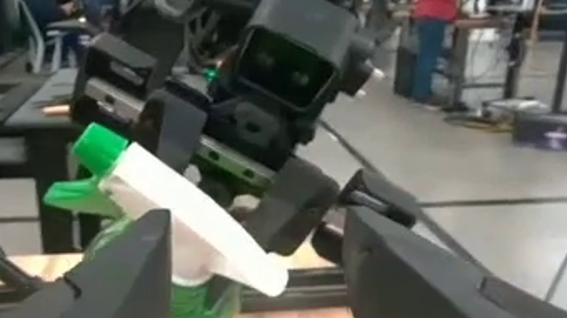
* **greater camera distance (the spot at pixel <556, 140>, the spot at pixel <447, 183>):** The spot at pixel <556, 140>.
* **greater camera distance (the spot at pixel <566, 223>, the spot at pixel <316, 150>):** The spot at pixel <316, 150>.
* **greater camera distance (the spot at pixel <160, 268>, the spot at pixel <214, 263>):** The spot at pixel <214, 263>.
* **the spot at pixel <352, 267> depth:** 0.10 meters.
